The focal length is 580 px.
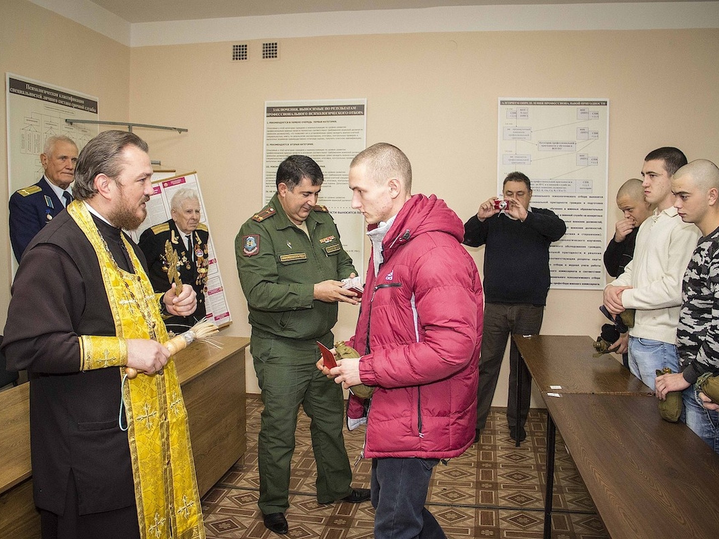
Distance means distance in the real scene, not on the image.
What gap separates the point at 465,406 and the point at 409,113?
3296mm

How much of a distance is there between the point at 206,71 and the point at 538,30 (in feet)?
8.96

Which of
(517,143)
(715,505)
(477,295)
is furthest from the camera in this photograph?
(517,143)

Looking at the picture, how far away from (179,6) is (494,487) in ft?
13.8

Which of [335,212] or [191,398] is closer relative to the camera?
[191,398]

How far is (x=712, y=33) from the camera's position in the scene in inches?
172

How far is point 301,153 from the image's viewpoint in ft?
15.7

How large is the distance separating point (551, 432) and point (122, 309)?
1.88 m

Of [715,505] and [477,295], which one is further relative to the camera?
[477,295]

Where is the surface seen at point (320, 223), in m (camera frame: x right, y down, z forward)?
(-0.21, -0.25, 3.07)

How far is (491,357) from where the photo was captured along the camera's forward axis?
4075mm

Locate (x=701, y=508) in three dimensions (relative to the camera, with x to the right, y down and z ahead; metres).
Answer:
(0.87, 0.61, 1.49)

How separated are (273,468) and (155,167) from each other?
2.91 metres

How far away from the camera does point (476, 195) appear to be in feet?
15.3

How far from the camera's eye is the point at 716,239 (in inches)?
86.5

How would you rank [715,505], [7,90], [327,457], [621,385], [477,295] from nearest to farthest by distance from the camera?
1. [715,505]
2. [477,295]
3. [621,385]
4. [327,457]
5. [7,90]

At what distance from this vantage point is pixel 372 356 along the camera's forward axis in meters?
1.77

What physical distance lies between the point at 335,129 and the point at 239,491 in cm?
287

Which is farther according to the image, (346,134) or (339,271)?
(346,134)

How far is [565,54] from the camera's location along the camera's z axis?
14.7 feet

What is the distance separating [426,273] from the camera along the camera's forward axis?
173 cm

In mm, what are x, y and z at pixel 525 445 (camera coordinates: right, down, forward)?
(1142, 1210, 3981)

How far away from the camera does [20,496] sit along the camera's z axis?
1.80 m
